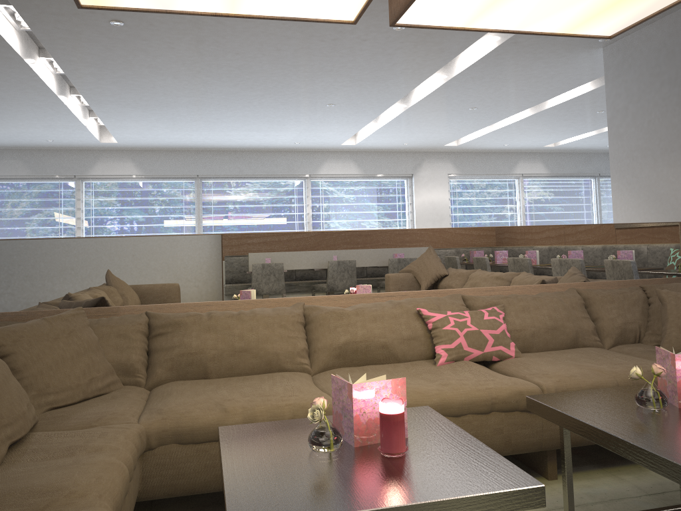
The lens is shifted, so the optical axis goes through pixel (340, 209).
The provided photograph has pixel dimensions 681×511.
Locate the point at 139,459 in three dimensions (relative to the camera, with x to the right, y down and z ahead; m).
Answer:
(-0.64, 0.80, 1.88)

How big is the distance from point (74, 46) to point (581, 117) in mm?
6051

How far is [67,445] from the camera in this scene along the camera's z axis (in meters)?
1.64

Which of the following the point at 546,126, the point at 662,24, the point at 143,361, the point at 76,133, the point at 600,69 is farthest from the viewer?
the point at 546,126

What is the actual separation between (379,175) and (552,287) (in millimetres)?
6745

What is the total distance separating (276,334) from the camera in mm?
2541

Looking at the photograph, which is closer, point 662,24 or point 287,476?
point 287,476

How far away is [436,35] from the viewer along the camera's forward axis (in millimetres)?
4460

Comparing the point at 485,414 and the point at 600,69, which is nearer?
the point at 485,414

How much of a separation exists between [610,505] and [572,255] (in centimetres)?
149

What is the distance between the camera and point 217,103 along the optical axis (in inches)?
248

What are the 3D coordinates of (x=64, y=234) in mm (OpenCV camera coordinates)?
(-4134, 379, 8797)

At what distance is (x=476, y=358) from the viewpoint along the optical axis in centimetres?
260

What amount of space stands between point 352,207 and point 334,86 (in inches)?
168

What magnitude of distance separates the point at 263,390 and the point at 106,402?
0.55m

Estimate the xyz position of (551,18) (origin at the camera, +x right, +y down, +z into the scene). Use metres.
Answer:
(0.94, -0.85, 2.61)

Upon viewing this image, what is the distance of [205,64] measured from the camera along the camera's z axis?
4.98 meters

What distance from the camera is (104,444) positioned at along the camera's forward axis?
1652 millimetres

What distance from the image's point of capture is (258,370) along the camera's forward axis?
2468 millimetres

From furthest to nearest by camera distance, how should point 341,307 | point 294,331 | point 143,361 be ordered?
point 341,307, point 294,331, point 143,361

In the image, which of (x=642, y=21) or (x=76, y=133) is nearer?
(x=642, y=21)

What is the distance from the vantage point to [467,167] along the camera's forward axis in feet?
33.5

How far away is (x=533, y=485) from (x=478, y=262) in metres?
1.95
